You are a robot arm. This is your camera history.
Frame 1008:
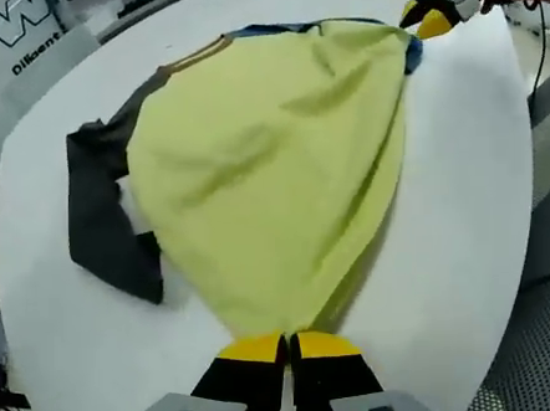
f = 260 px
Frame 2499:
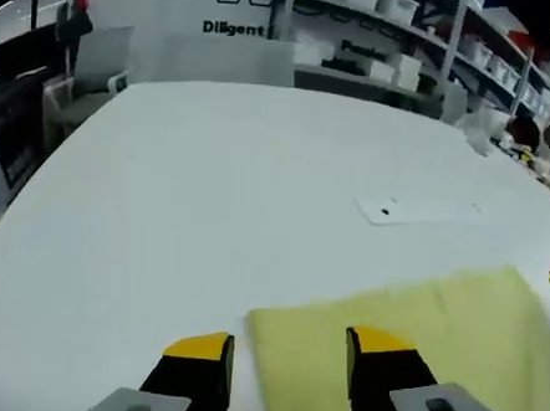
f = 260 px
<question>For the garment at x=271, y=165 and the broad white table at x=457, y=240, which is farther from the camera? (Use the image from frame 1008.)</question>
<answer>the garment</answer>
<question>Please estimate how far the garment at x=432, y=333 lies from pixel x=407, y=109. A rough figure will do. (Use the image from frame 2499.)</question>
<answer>2889 mm</answer>
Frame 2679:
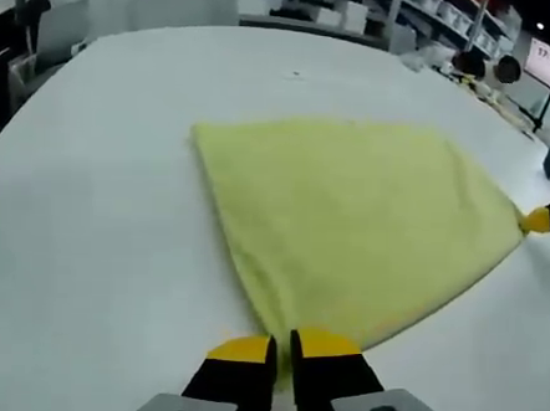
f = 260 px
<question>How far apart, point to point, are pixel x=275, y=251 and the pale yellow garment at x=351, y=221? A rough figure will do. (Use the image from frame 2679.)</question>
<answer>63 mm</answer>
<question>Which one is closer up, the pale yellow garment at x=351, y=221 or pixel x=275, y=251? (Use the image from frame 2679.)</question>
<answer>pixel x=275, y=251</answer>
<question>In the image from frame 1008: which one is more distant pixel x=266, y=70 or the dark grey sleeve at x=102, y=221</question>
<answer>pixel x=266, y=70</answer>
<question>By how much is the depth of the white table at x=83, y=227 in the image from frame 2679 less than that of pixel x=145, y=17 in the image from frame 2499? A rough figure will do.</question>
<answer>1335 mm</answer>
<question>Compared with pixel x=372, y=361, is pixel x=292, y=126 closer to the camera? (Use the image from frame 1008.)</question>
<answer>no</answer>
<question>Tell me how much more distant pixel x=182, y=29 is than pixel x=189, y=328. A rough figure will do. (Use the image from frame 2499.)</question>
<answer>1625 mm</answer>
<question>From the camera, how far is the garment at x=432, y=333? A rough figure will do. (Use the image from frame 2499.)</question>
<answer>176 mm</answer>
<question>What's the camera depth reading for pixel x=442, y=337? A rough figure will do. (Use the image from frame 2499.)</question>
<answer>172 mm</answer>
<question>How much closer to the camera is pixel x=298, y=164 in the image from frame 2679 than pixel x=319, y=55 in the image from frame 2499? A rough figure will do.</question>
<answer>1461 mm</answer>
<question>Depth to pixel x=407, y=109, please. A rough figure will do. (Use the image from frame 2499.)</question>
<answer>2481 mm</answer>
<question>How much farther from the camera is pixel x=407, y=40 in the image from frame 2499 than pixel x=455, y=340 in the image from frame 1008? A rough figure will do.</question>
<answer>2055 mm</answer>
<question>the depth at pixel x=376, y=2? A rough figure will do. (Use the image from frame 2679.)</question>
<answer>2186 mm</answer>
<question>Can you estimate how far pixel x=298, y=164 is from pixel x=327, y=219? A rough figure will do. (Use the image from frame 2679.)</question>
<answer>61 mm</answer>
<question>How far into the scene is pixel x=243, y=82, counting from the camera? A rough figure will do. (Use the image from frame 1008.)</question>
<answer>267 mm</answer>
